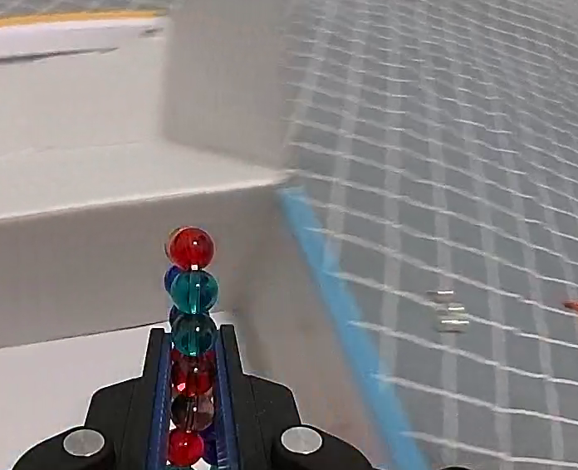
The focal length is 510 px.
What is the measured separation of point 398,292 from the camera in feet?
1.255

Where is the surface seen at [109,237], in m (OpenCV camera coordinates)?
(-0.083, 0.001, 0.228)

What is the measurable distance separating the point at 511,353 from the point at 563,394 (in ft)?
0.199

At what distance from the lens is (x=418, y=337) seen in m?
0.359

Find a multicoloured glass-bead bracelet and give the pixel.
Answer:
(193, 295)

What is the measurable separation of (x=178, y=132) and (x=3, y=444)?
0.277m

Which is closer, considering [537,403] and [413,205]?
[537,403]

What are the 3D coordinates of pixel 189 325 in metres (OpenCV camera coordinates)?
(-0.022, 0.020, 0.111)

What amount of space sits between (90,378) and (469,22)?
2.700 feet

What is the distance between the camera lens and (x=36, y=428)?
249 millimetres

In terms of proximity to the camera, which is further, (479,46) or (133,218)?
(479,46)

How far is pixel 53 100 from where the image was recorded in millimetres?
387

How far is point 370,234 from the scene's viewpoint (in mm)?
417

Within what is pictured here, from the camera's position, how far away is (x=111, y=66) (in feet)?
1.323

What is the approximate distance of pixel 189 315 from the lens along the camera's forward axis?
11.3 cm

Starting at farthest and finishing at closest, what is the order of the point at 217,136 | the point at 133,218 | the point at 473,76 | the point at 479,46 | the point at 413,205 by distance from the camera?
1. the point at 479,46
2. the point at 473,76
3. the point at 413,205
4. the point at 217,136
5. the point at 133,218

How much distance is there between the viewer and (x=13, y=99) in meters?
0.370

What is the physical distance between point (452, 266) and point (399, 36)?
0.425 meters
